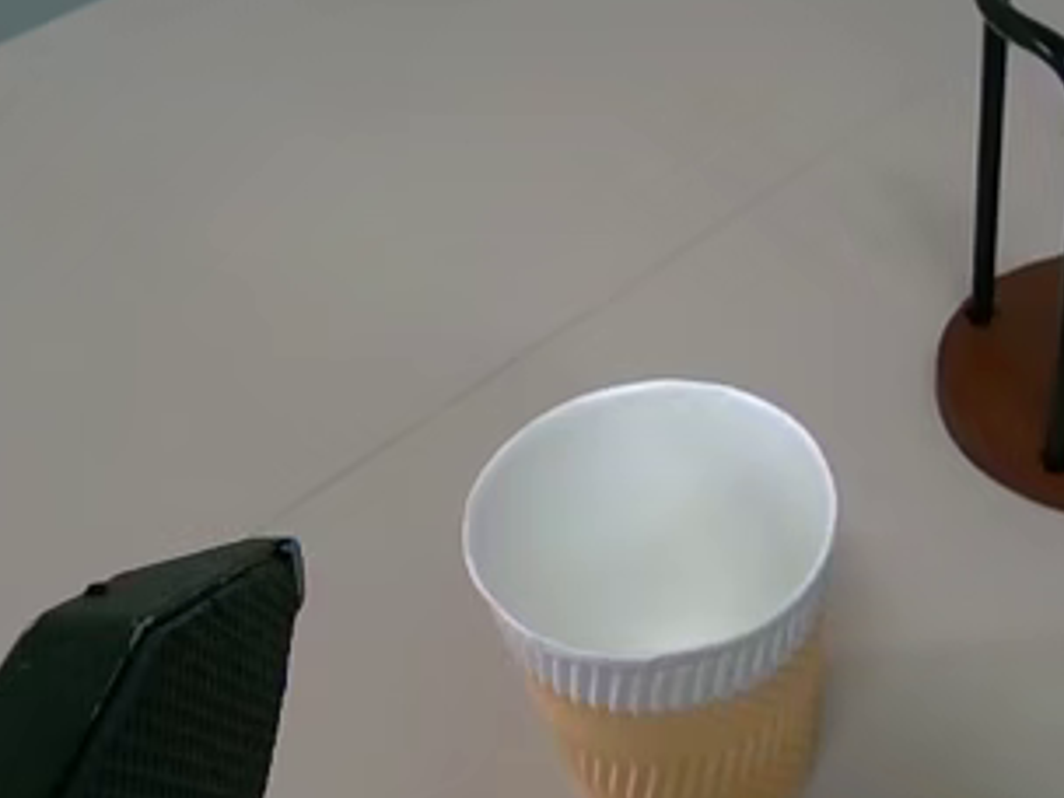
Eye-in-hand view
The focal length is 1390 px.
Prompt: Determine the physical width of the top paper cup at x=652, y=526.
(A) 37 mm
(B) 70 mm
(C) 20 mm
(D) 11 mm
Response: B

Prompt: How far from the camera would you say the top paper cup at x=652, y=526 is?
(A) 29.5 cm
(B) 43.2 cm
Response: A

